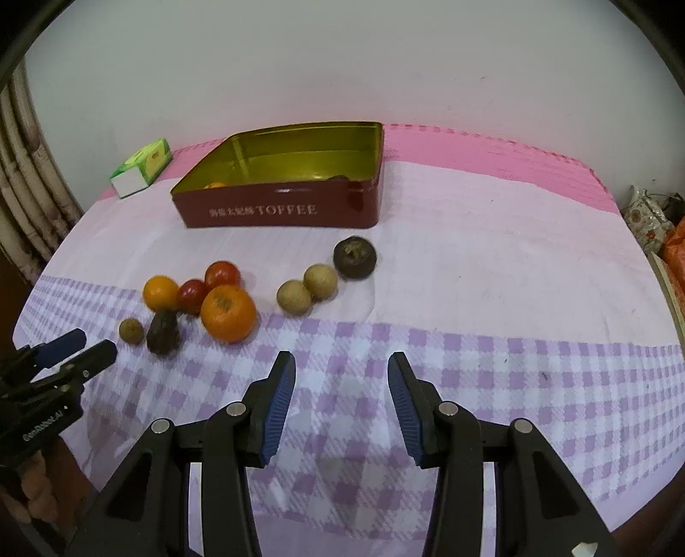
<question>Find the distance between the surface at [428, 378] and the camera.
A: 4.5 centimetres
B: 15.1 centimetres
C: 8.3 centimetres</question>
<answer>B</answer>
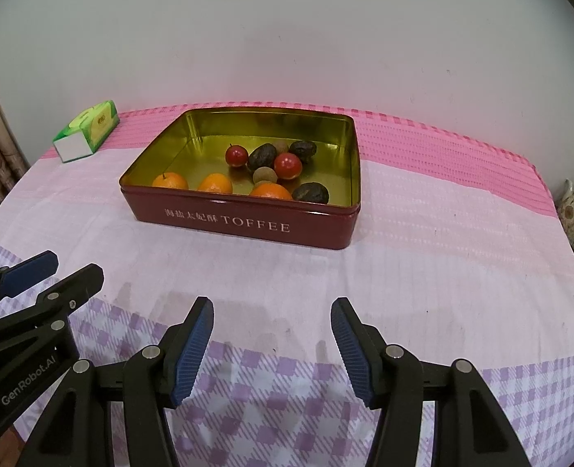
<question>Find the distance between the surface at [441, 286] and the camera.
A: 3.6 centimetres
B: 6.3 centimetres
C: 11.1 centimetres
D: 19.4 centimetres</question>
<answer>D</answer>
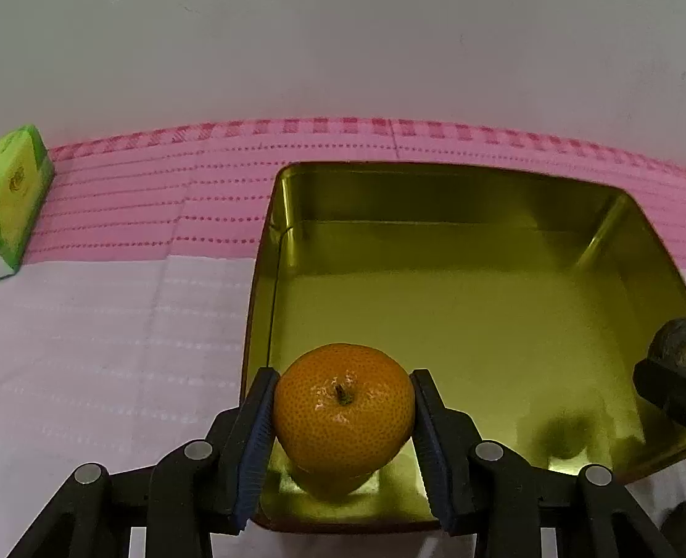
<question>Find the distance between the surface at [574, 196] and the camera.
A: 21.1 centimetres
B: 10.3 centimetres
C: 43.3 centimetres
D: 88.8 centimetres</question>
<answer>A</answer>
